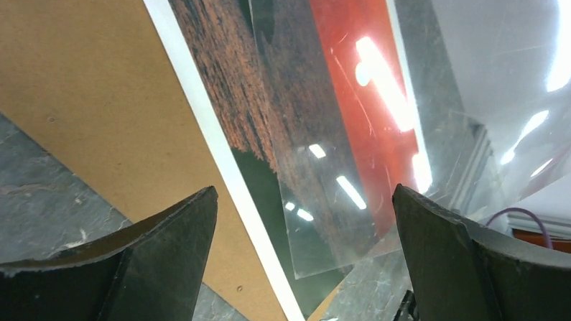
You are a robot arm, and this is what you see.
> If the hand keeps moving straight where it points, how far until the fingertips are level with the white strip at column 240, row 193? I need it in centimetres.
5.6
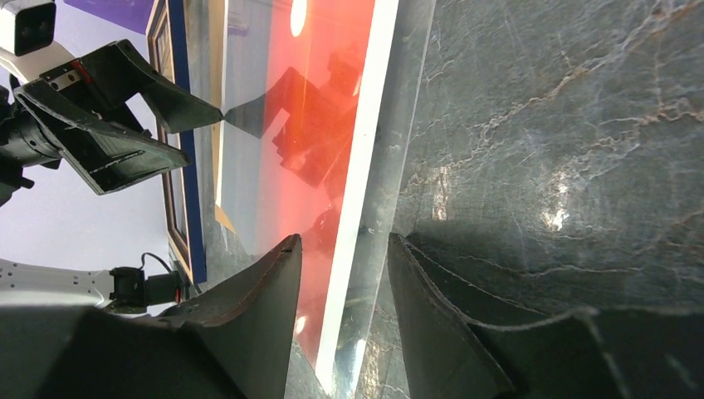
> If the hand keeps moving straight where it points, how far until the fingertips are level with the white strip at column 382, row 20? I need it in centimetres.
6.9
